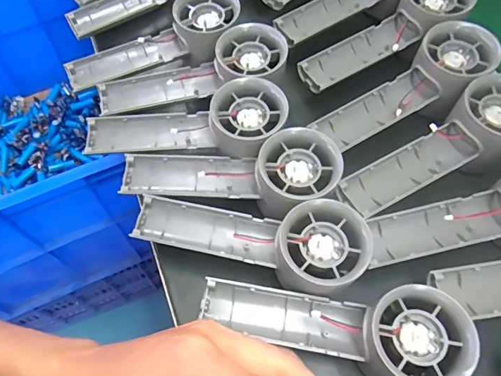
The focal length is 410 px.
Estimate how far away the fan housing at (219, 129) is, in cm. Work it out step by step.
Endpoints: (89, 120), (286, 120)
Real span ~ 15.2 cm
Span in the image = 286 - 89 = 197 px
Distance from the camera = focal length * real span / span in the image = 410 * 15.2 / 197 = 31.6 cm
